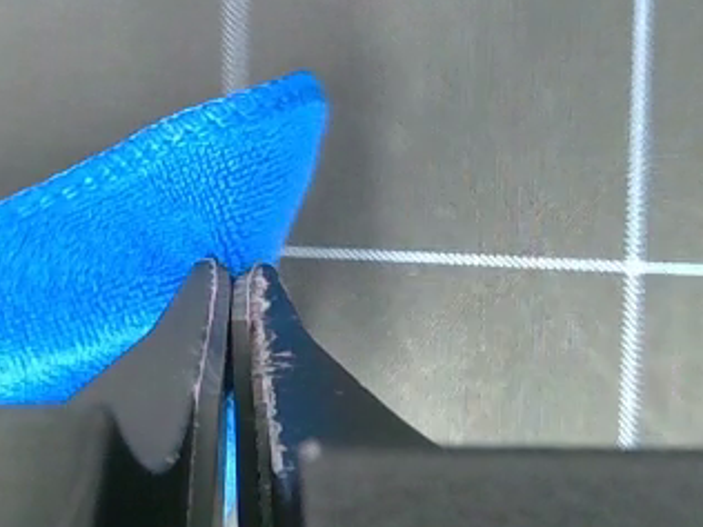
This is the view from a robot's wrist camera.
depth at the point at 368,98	9.0 in
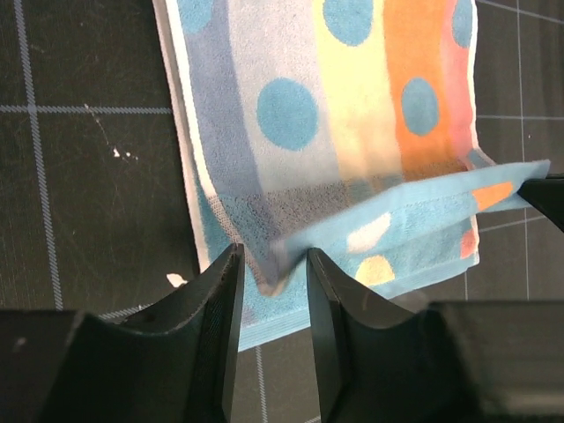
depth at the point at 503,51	13.4 in
